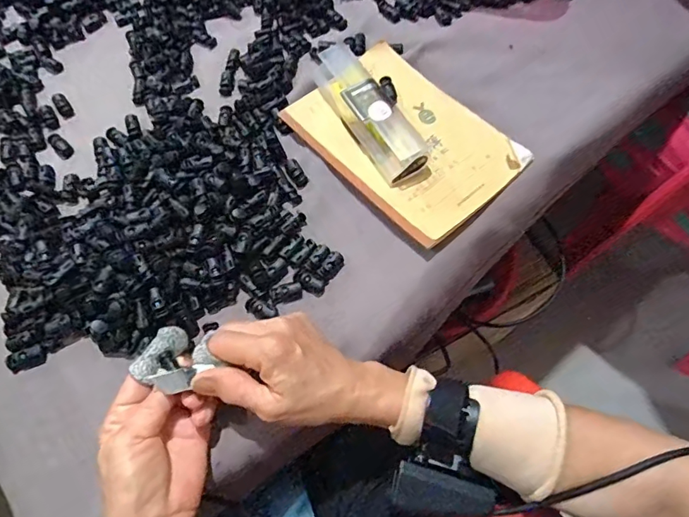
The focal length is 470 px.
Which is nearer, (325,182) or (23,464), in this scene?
(23,464)

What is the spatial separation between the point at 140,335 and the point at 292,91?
28.7 centimetres

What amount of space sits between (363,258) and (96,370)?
238 mm

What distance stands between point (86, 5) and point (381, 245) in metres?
0.454

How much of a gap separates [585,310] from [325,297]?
28.55 inches

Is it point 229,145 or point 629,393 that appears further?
point 629,393

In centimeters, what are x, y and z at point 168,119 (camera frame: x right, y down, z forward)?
(-17.6, -13.9, 47.1)

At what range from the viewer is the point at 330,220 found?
1.435ft

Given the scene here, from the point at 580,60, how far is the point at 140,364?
0.511 meters

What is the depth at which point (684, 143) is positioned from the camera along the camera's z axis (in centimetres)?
58.8

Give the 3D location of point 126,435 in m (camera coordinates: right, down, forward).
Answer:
(-0.139, 0.113, 0.300)

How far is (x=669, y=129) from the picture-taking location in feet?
1.950

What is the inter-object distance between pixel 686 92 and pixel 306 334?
565 millimetres

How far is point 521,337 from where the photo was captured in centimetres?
101.4

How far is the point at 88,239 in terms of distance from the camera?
40.6 cm

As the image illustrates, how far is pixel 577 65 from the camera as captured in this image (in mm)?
495

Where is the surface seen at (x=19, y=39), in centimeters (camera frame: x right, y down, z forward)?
(-36.6, -24.7, 53.1)

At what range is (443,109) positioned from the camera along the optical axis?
47.1 centimetres

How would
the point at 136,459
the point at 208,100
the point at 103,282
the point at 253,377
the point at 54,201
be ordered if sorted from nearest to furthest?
the point at 136,459 < the point at 253,377 < the point at 103,282 < the point at 54,201 < the point at 208,100

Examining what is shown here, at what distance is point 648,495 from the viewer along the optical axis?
29.2cm

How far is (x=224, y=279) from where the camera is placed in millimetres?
389

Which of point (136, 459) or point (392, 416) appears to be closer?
point (136, 459)

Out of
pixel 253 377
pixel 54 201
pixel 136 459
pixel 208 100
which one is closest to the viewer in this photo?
pixel 136 459
